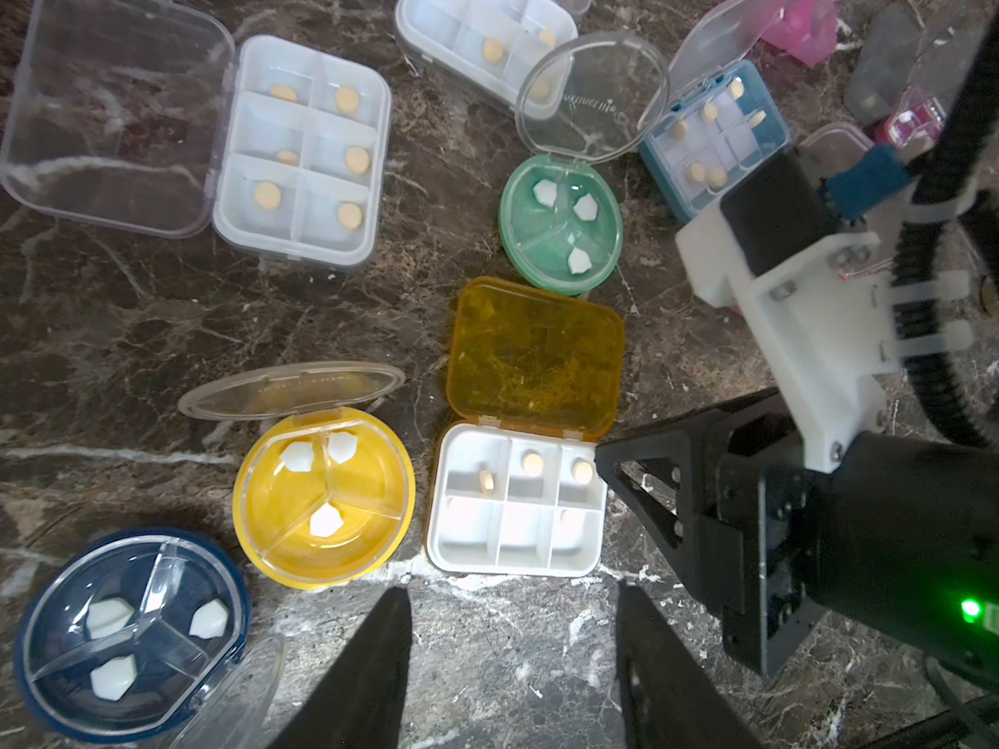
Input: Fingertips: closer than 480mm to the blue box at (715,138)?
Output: yes
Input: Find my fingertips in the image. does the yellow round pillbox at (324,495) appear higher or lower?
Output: higher
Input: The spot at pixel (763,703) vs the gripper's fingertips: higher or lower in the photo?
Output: lower
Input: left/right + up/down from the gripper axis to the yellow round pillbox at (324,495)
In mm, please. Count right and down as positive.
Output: -86, 47
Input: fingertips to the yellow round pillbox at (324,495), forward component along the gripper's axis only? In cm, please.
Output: 9
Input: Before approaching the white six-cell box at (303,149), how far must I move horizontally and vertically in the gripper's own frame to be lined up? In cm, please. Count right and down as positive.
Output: -10, -9
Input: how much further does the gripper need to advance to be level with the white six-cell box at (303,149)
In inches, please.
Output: 6
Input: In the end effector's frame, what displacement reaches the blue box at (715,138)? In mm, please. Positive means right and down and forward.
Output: 140, -93, 260
